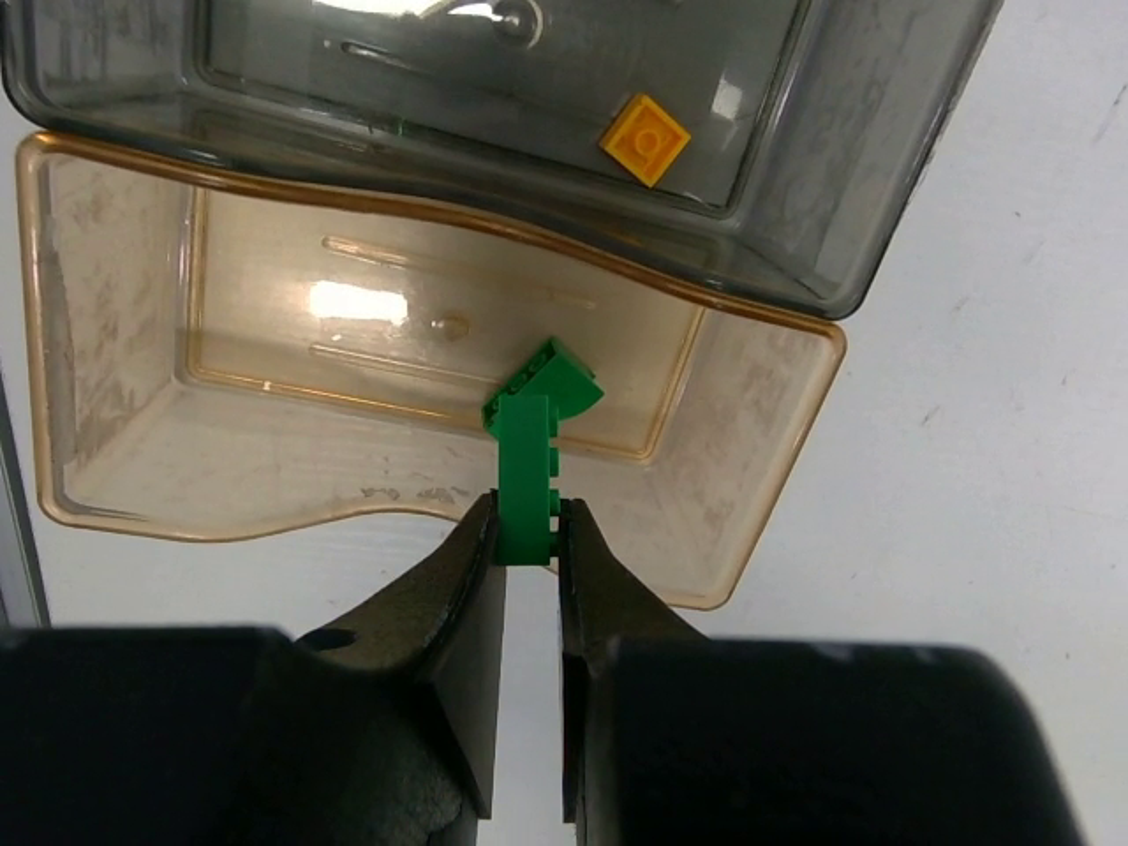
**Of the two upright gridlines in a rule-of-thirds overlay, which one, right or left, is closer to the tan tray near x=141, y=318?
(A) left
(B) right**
(A)

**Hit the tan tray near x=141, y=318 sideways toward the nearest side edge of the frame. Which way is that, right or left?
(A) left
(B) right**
(A)

